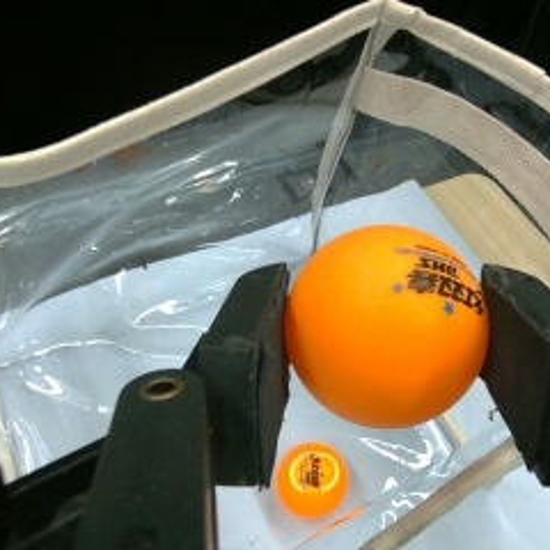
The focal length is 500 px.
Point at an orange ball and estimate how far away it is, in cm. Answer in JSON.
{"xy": [312, 473], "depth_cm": 26.6}
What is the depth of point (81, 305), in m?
0.329
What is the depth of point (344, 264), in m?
0.083
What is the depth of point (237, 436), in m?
0.072
